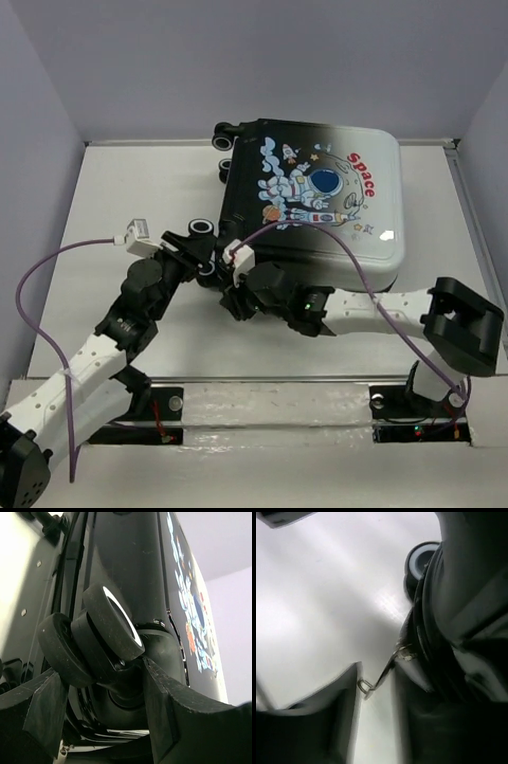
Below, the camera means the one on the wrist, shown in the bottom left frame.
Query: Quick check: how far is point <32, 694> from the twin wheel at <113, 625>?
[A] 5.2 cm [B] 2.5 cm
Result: A
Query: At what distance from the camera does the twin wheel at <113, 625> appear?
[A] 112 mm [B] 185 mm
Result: A
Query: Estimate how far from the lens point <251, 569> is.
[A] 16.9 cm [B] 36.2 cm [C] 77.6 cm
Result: C
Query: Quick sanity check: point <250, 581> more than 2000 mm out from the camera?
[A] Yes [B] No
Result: B
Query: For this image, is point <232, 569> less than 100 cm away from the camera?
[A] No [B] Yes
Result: B
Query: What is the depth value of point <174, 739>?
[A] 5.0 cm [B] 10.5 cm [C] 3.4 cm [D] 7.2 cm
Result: D
